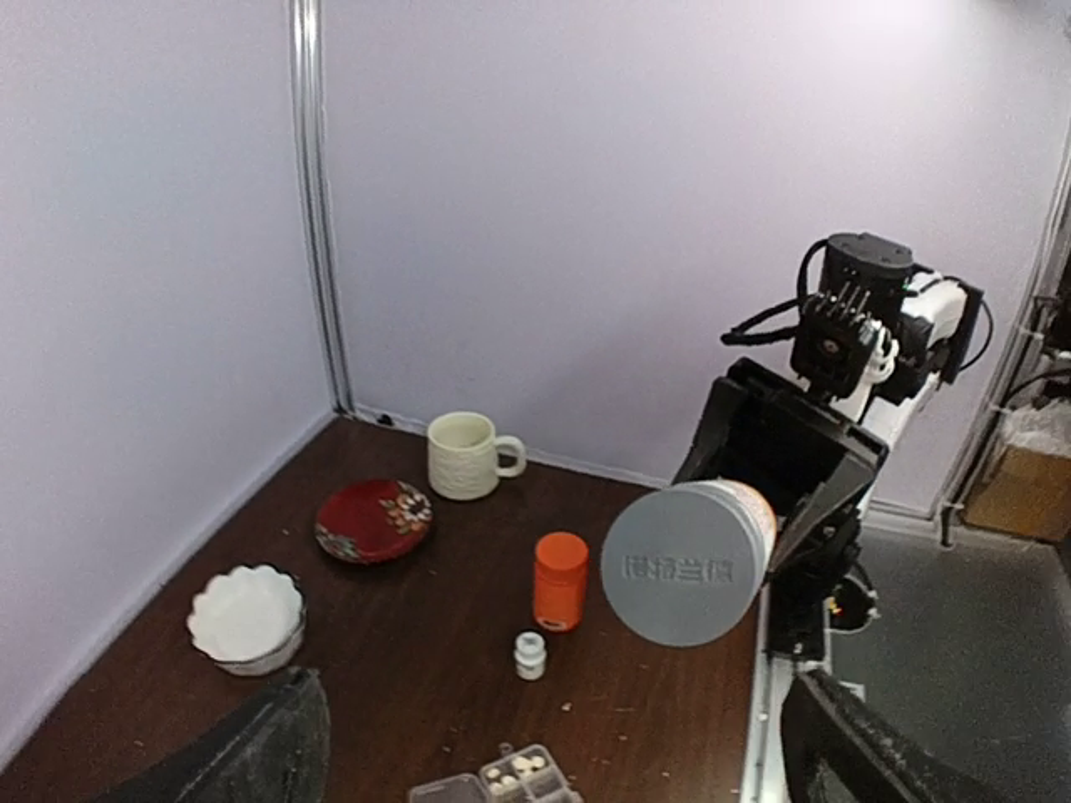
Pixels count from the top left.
width of the bottle near column 559, row 593 in scene (centimetres): 5.2
farther from camera (the bottle near column 559, row 593 vs the cream mug): cream mug
farther from viewpoint the gray cap vs the red patterned plate: red patterned plate
